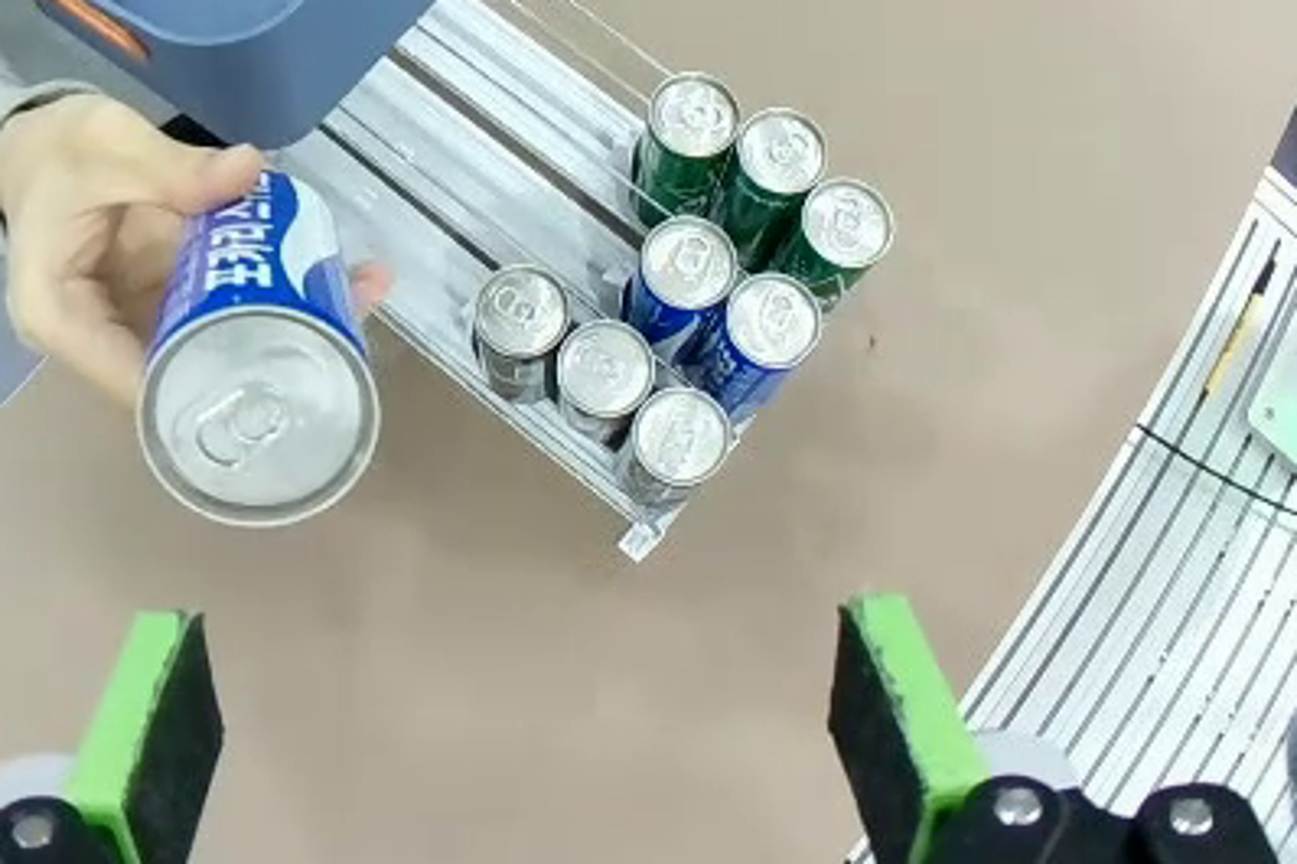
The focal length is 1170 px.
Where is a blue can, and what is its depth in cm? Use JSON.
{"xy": [757, 340], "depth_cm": 59.8}
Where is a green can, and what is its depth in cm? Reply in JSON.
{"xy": [692, 122], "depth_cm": 64.0}
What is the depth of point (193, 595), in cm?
68.9
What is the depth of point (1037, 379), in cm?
74.1
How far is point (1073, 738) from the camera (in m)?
0.785
